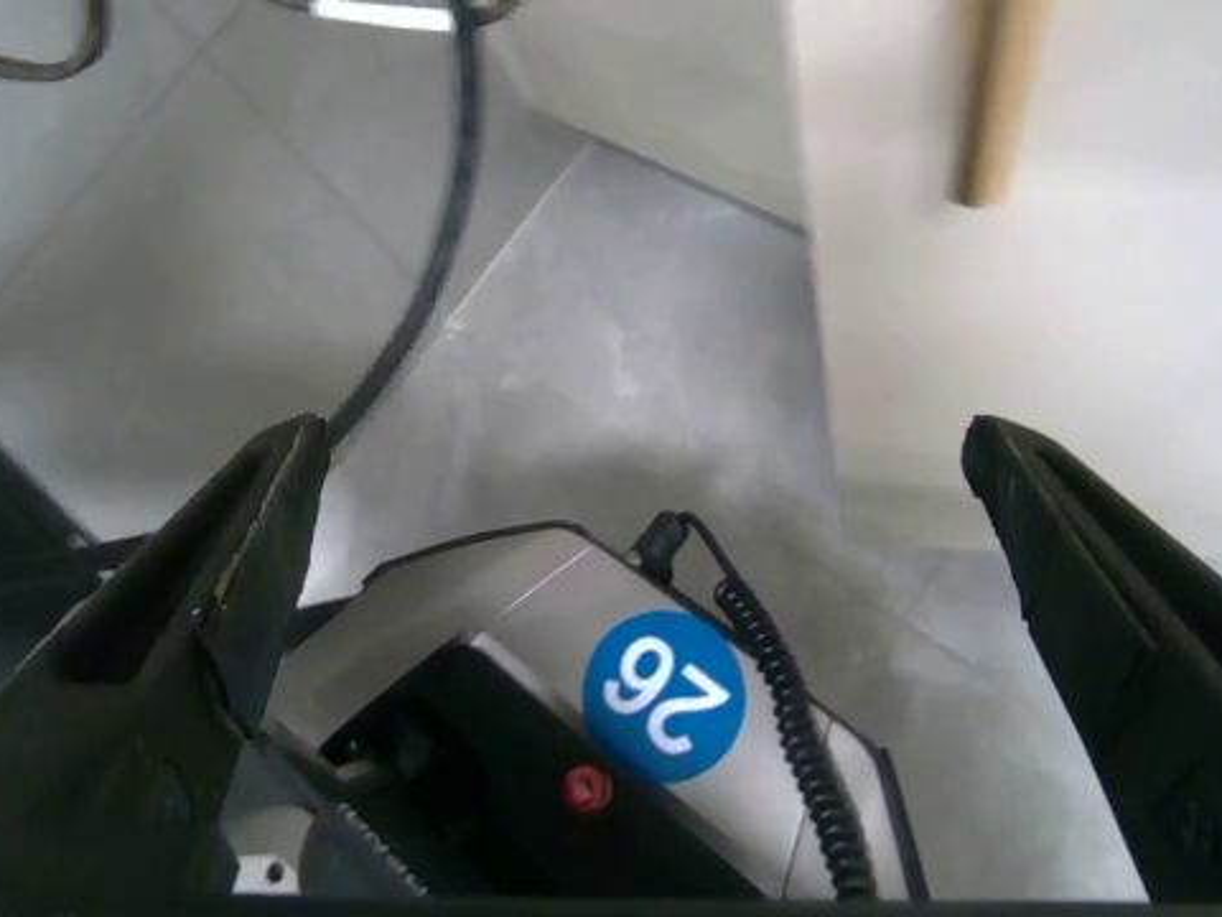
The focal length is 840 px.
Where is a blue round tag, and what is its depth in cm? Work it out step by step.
Pixel: (663, 683)
Endpoints: (664, 612), (664, 780)
Size in the image = 780 - 612 = 168 px
Actual size ~ 11.7 cm
Distance from the camera = focal length * actual size / size in the image = 840 * 11.7 / 168 = 58.5 cm
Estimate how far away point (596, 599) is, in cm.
63.3
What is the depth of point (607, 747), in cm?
60.1
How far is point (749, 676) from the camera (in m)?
0.60
